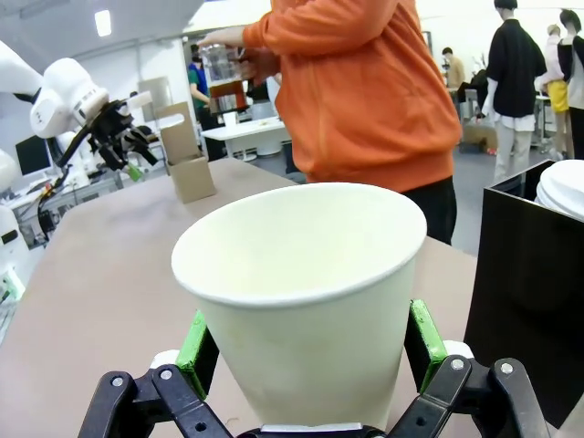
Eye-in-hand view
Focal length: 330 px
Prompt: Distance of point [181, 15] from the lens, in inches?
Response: 179.2

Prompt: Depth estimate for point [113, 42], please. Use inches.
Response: 191.2

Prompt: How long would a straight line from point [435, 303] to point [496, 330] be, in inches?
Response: 4.2

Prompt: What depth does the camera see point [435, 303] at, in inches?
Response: 11.7

